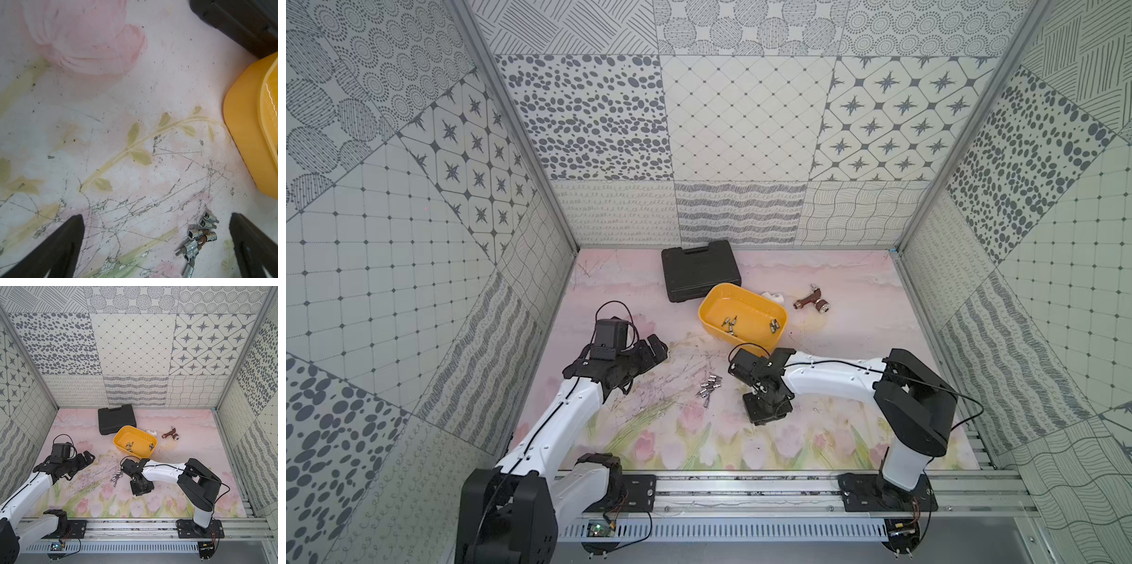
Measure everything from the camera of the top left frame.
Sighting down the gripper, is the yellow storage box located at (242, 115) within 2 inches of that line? no
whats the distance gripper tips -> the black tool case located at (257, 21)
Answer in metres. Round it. about 0.26 metres
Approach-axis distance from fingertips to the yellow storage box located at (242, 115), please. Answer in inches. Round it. about 5 inches
